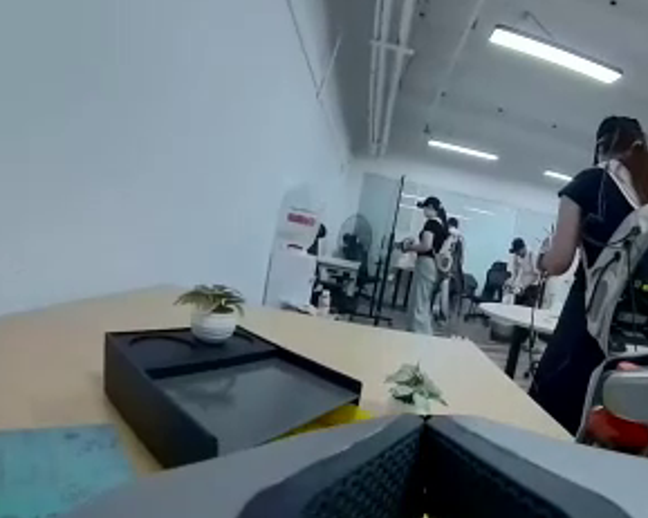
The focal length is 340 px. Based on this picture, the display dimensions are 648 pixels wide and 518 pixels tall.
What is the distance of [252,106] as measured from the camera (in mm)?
1633

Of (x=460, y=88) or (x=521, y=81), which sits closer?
(x=521, y=81)

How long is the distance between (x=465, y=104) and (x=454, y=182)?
138.8 centimetres

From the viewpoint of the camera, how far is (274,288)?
256.5 cm

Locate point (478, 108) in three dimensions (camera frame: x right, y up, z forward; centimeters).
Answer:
(246.0, 254.0, 488.5)

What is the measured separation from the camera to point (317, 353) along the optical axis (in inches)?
28.57

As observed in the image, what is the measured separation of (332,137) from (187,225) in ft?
9.955

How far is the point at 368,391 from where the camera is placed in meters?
0.561

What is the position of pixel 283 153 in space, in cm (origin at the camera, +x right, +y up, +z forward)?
(-29.3, 71.6, 232.0)

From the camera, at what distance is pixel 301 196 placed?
259.4cm

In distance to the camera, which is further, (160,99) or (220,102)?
(220,102)

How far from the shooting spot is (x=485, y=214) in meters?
4.909

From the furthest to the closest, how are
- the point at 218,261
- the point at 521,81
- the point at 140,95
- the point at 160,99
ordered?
the point at 521,81, the point at 218,261, the point at 160,99, the point at 140,95

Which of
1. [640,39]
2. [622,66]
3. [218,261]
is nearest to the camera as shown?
[218,261]

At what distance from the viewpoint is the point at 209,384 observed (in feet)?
1.236

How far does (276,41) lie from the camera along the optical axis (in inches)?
65.80

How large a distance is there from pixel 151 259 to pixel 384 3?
2401 millimetres

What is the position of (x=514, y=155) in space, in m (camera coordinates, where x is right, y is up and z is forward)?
(3.084, 1.745, 4.827)

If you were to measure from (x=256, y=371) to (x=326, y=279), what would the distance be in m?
3.425

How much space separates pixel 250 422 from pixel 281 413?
0.123 ft

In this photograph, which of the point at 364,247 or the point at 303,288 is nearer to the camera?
the point at 303,288

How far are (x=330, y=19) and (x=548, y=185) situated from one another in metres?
4.392

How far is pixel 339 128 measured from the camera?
163.92 inches
